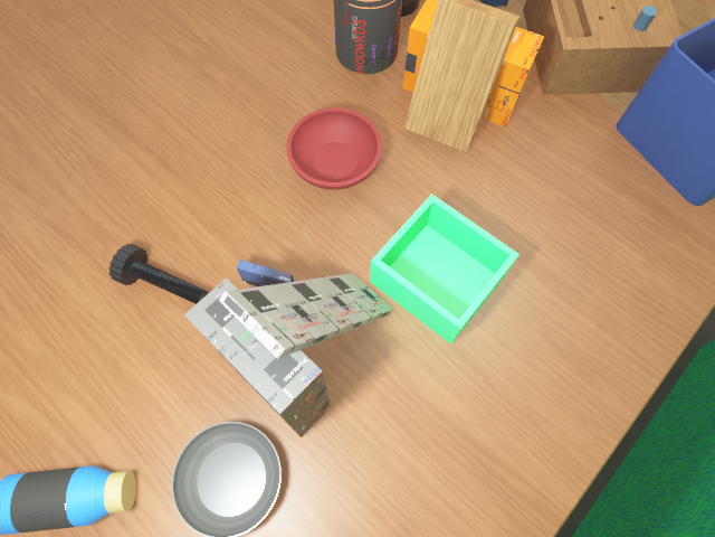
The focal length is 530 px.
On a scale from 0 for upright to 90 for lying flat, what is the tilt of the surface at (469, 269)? around 90°
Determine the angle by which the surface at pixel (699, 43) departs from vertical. around 0°
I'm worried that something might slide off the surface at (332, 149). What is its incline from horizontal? around 0°
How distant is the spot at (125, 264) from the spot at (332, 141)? around 249 millimetres
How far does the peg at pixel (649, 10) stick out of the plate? around 20 millimetres
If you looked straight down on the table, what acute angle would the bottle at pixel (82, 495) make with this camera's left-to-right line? around 6°
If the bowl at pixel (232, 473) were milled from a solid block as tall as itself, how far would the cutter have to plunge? around 18 millimetres
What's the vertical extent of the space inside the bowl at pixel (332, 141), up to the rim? around 26 millimetres
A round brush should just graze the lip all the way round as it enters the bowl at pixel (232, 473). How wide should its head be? around 85 millimetres
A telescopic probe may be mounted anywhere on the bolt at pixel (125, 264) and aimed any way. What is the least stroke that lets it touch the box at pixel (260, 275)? around 33 millimetres
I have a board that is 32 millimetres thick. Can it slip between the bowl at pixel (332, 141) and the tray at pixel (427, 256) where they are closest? yes
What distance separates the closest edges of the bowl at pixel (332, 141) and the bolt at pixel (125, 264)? around 147 millimetres
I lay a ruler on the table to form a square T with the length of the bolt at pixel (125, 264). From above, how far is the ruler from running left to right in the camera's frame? around 66°
